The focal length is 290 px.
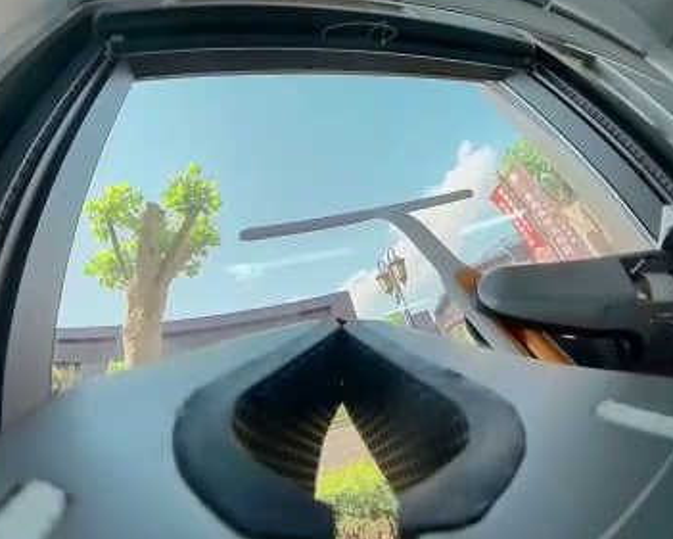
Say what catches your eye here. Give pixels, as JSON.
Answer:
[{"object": "squeegee", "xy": [363, 217]}]

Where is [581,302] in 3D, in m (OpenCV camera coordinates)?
(0.099, 0.020, 0.101)

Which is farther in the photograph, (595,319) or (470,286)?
(470,286)

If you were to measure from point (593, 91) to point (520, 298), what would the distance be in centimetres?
56.2

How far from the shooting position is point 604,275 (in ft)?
0.326

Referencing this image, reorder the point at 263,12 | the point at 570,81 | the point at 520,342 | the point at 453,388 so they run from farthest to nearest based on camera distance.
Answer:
the point at 570,81 > the point at 263,12 > the point at 520,342 > the point at 453,388

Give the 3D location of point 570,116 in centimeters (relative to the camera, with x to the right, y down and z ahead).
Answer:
(43.9, -25.2, 39.0)

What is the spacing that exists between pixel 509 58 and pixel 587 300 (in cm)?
55.6

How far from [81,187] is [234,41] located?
0.809 feet

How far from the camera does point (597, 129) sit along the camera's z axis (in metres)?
0.356

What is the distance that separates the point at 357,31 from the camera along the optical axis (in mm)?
307

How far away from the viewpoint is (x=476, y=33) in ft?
1.198

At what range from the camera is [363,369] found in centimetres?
10.2

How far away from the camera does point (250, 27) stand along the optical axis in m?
0.269

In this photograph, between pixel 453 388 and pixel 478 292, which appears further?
pixel 478 292

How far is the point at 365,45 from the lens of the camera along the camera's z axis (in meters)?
0.318

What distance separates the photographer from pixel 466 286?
0.483ft

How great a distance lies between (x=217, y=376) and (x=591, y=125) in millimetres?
618
